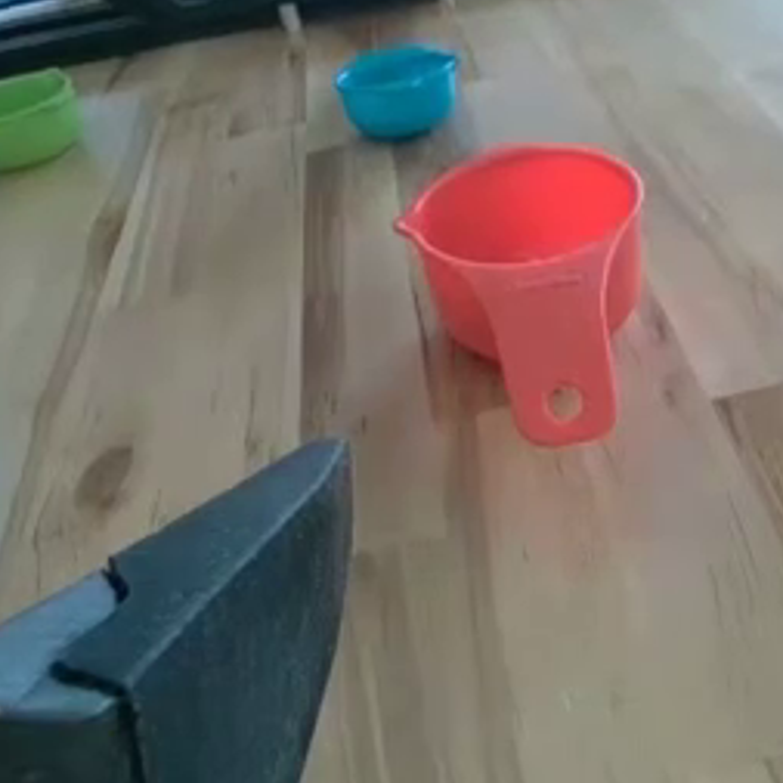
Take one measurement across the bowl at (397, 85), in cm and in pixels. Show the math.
True span ≈ 5.4 cm
Edge pixels: (341, 92), (453, 92)
Span in the image = 453 − 341 = 112 px
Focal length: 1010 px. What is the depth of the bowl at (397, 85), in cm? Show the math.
Distance from the camera = focal length × true span / span in the image = 1010 × 5.4 / 112 = 48.7 cm
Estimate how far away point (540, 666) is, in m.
0.250
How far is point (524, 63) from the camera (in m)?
0.575
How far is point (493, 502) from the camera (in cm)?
29.7
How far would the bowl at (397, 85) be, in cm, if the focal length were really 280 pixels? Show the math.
Distance from the camera = focal length × true span / span in the image = 280 × 5.4 / 112 = 13.5 cm
